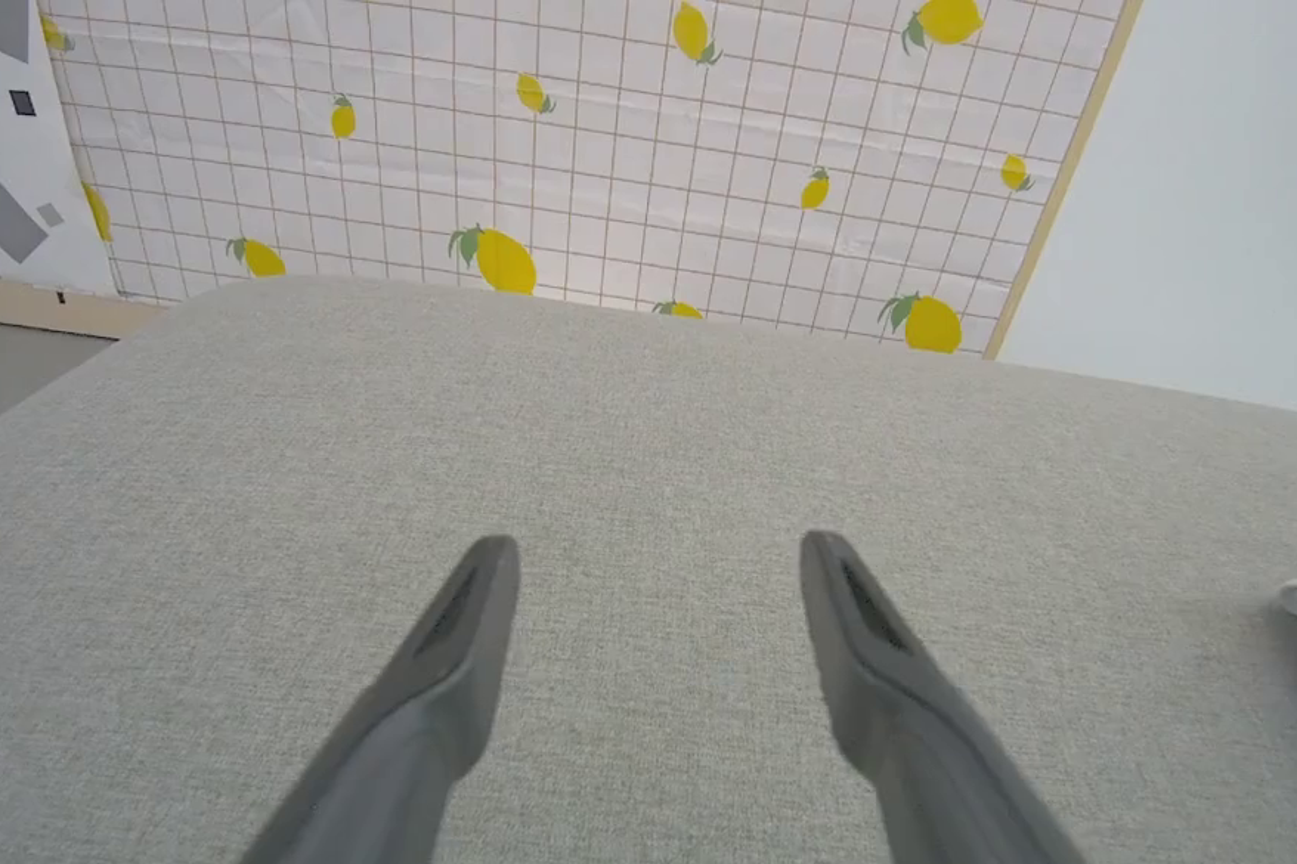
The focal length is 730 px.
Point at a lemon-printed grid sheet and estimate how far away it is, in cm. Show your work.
Position in the image: (761, 164)
Edge pixels: (84, 176), (1055, 176)
Span in pixels = 1055 - 84 = 971 px
True span ~ 127.2 cm
Distance = focal length * true span / span in pixels = 730 * 127.2 / 971 = 95.6 cm
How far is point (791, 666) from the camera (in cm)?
25.0
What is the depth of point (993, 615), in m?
0.275
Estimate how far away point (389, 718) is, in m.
0.079
